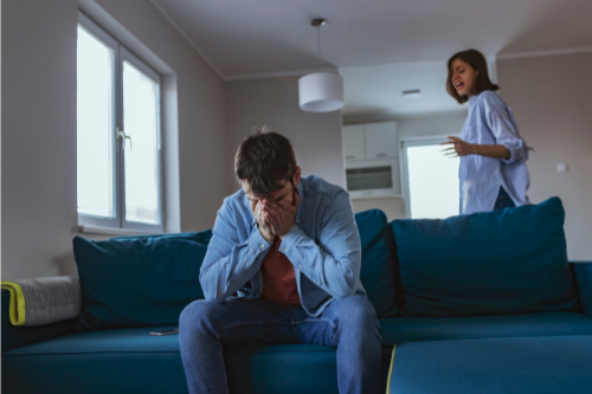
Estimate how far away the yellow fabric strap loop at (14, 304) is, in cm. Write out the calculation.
Edge pixels: (10, 281), (21, 325)
Actual size ≈ 14.7 cm
Size in pixels = √((21 - 10)² + (325 - 281)²) = 45 px
Focal length ≈ 530 px
Distance from the camera = focal length × actual size / size in pixels = 530 × 14.7 / 45 = 173.1 cm
